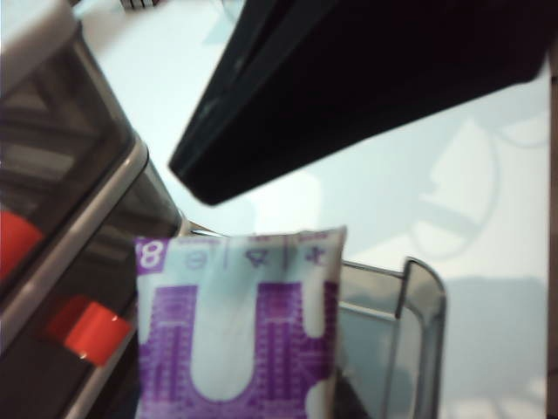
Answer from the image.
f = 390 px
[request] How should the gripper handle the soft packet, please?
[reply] Grip it gently by its sides so that the soft packaging isn't crushed or torn.
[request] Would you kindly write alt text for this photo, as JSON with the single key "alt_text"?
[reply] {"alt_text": "A dark gripper finger above a purple and white packet, with a clear bin behind it and drawers with red handles on the left."}
[request] need distance pixel (323, 318) to the pack at (234, 336)
A rough figure will do.
[reply] Approx. 18 mm
[request] For my depth test, please say which of pixel (412, 256) and the pack at (234, 336) is the farther object.
[reply] Pixel (412, 256)
[request] I wonder if pixel (506, 265) is further away from the camera than pixel (191, 44). Answer yes or no.
[reply] No
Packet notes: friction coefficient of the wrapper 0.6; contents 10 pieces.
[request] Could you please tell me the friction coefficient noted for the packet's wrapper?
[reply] 0.6
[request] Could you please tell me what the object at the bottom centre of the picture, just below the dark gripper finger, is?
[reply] A purple and white plastic packet
[request] Depth to pixel (323, 318), please. A rough figure will do.
[reply] Approx. 79 mm
